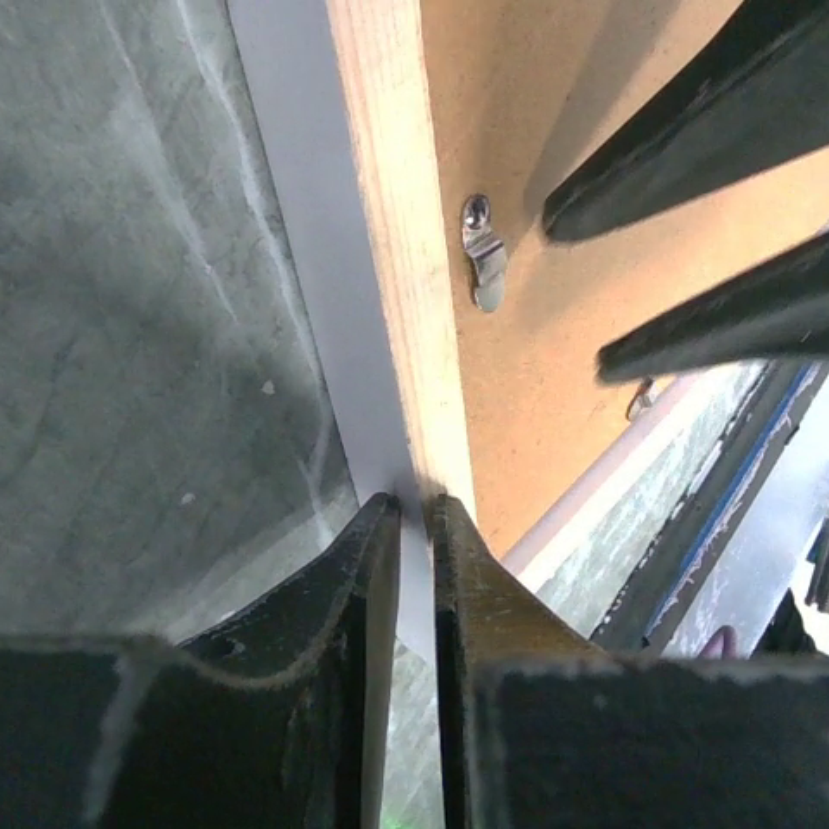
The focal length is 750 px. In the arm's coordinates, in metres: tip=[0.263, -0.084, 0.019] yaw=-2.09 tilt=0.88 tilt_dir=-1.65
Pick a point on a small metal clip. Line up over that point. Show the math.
Small metal clip: at (482, 242)
Where the gripper would land: (362, 474)
Gap right in the image ≈ 0.025 m
Gap up in the image ≈ 0.048 m
Image right, in the arm's axes = (cos(yaw), sin(yaw)) = (cos(-2.09), sin(-2.09)) = (-0.496, -0.868)
Image up, in the arm's axes = (-sin(yaw), cos(yaw)) = (0.868, -0.496)
Move = gap right × image right + gap up × image up = 0.025 × (-0.496, -0.868) + 0.048 × (0.868, -0.496) = (0.029, -0.046) m
Goal = tip + move = (0.263, -0.084) + (0.029, -0.046) = (0.292, -0.130) m
Length of the move = √(0.029² + (-0.046)²) = 0.054 m
Lined up to begin with (within 0.02 m)? 0.054 ≥ 0.02, so no
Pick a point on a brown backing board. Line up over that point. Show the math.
Brown backing board: at (548, 68)
Where the gripper would land: (362, 474)
Gap right in the image ≈ 0.044 m
Gap up in the image ≈ 0.076 m
Image right, in the arm's axes = (cos(yaw), sin(yaw)) = (cos(-2.09), sin(-2.09)) = (-0.496, -0.868)
Image up, in the arm's axes = (-sin(yaw), cos(yaw)) = (0.868, -0.496)
Move = gap right × image right + gap up × image up = 0.044 × (-0.496, -0.868) + 0.076 × (0.868, -0.496) = (0.044, -0.076) m
Goal = tip + move = (0.263, -0.084) + (0.044, -0.076) = (0.307, -0.160) m
Length of the move = √(0.044² + (-0.076)²) = 0.088 m
Lined up to begin with (within 0.02 m)? 0.088 ≥ 0.02, so no
